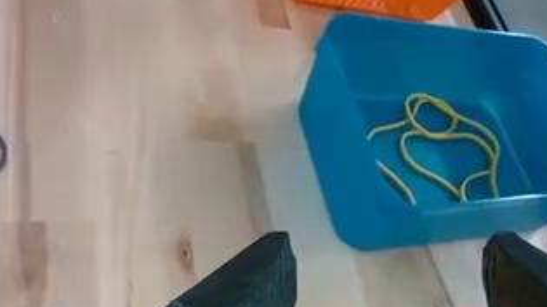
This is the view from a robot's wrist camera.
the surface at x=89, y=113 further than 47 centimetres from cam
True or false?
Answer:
false
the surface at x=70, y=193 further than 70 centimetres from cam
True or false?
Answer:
false
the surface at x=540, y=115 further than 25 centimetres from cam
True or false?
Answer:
true
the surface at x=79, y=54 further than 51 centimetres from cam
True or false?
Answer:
false
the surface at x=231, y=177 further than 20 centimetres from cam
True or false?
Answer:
true
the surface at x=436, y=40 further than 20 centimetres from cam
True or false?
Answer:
true
